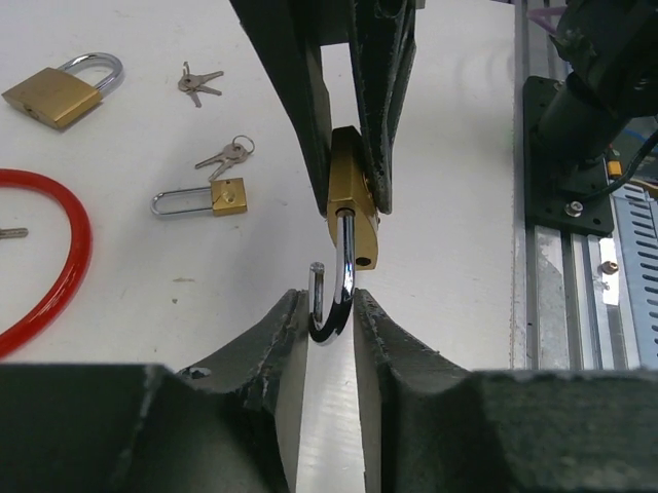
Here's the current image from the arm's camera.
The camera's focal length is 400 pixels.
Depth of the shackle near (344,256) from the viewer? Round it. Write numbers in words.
Fourteen centimetres
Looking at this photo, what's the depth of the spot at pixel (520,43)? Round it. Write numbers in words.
Forty-eight centimetres
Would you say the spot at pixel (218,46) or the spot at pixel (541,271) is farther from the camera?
The spot at pixel (218,46)
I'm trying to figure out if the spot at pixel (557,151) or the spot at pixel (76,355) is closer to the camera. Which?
The spot at pixel (76,355)
